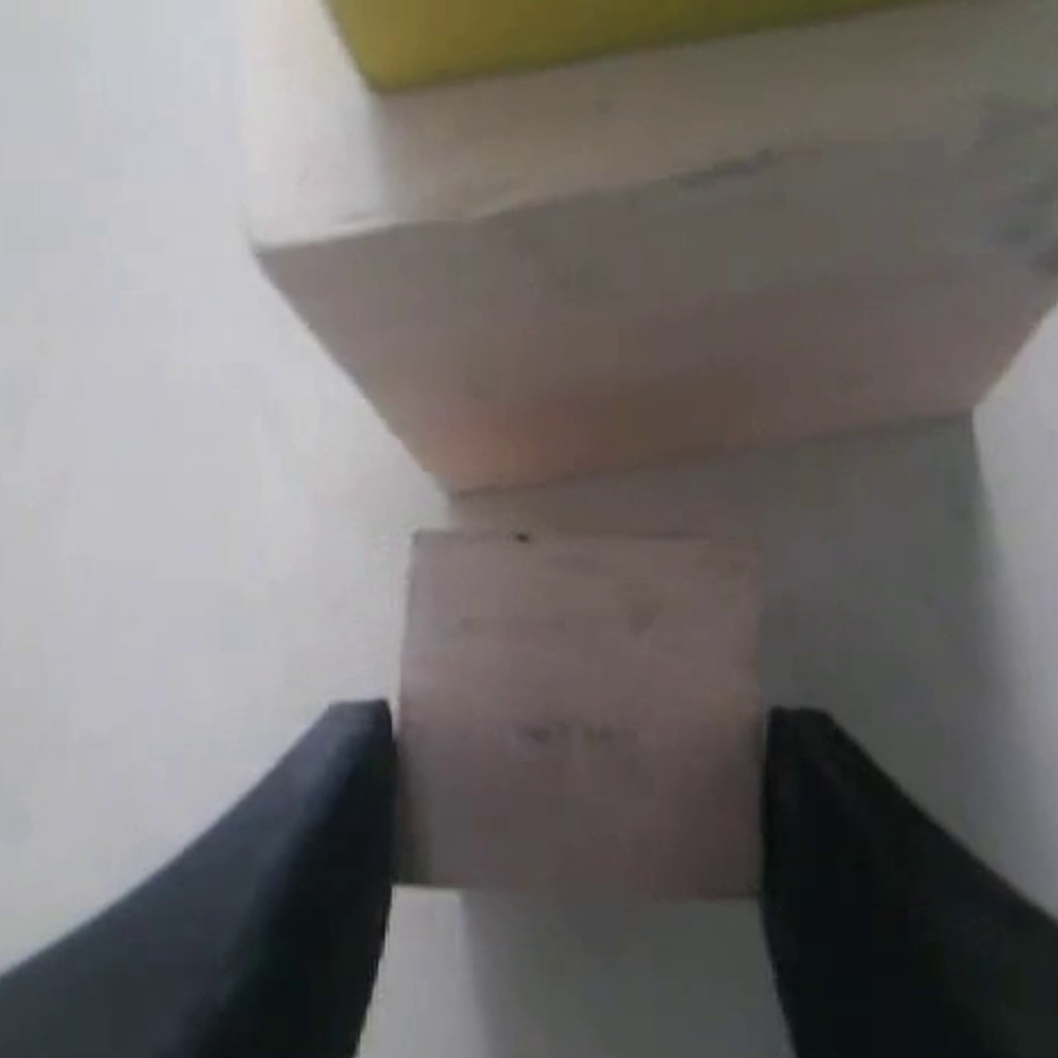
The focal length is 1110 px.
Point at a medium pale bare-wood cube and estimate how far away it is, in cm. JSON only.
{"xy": [585, 703], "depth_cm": 11.6}
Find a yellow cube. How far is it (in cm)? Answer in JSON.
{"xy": [408, 44], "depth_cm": 9.0}
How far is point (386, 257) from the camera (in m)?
0.096
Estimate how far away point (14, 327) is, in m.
0.183
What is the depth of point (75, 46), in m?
0.196
